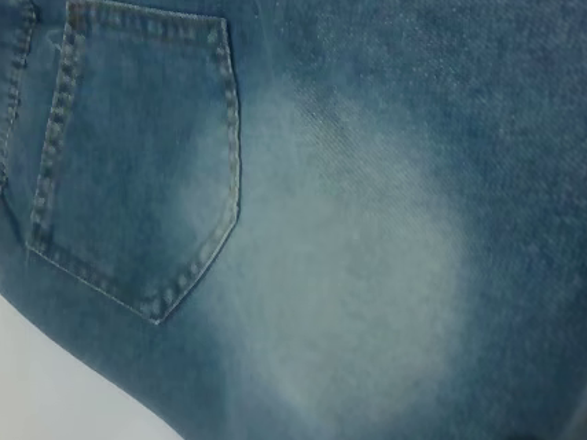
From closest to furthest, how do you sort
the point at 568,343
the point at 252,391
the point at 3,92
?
the point at 568,343 → the point at 252,391 → the point at 3,92

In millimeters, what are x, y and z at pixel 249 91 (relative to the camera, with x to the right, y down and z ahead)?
(-15, -44, 290)

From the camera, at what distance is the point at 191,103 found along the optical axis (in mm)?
316

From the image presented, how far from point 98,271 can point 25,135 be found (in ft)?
0.267

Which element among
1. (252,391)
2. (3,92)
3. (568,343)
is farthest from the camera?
(3,92)

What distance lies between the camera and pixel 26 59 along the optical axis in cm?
38.5

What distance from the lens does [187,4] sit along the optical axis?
314 millimetres

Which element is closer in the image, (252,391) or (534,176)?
(534,176)

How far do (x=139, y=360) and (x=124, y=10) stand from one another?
141 millimetres

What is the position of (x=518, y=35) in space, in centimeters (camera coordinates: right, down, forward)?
(4.8, -4.0, 18.8)

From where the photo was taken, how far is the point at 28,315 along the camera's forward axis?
37.7 cm

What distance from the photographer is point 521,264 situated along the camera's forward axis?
0.607 ft

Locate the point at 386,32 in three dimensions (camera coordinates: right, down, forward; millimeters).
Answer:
(23, -47, 215)

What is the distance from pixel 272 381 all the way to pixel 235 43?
0.387ft

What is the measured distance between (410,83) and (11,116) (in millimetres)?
244

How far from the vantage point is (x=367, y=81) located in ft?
0.735

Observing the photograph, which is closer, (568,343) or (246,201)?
(568,343)

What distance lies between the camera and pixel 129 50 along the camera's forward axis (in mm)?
342

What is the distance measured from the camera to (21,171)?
1.264ft

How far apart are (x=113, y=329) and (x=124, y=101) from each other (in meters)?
0.094

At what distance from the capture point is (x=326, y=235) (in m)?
0.241

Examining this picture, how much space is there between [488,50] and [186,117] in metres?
0.151
